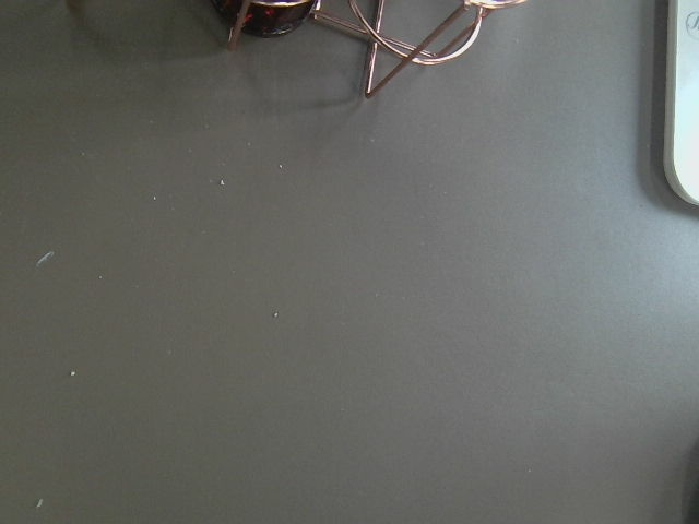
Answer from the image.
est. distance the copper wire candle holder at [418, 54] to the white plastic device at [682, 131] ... 11.5 inches
